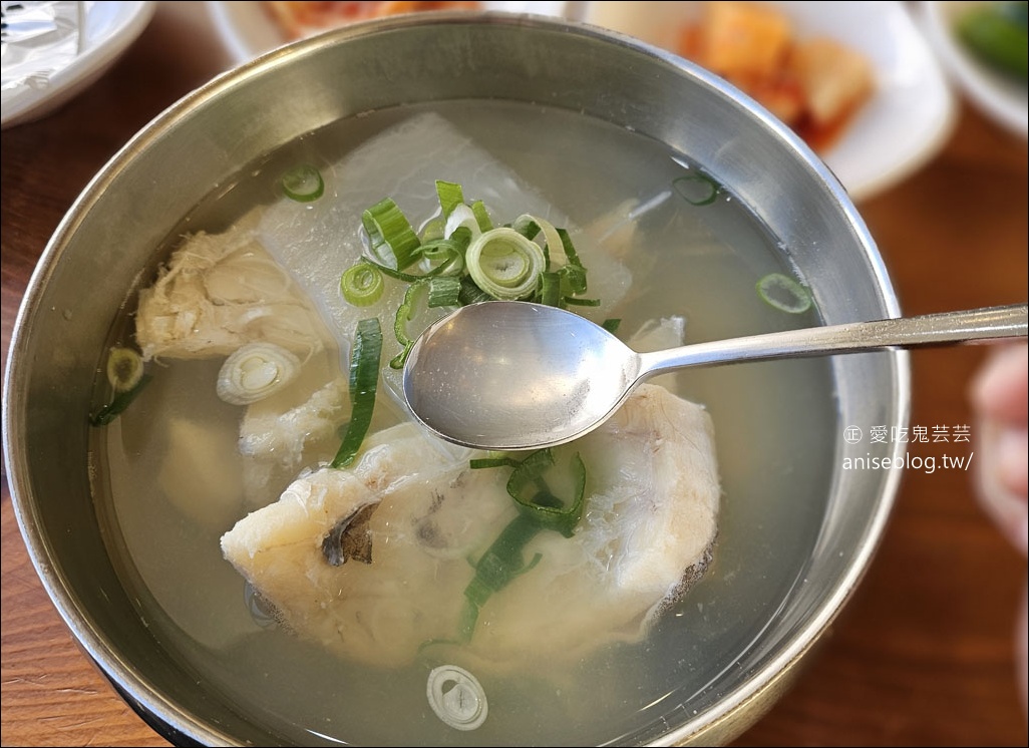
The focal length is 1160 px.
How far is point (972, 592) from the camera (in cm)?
31.2
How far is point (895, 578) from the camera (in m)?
0.312
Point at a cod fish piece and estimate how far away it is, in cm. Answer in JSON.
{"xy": [443, 523], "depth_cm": 27.2}
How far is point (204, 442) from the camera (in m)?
0.287
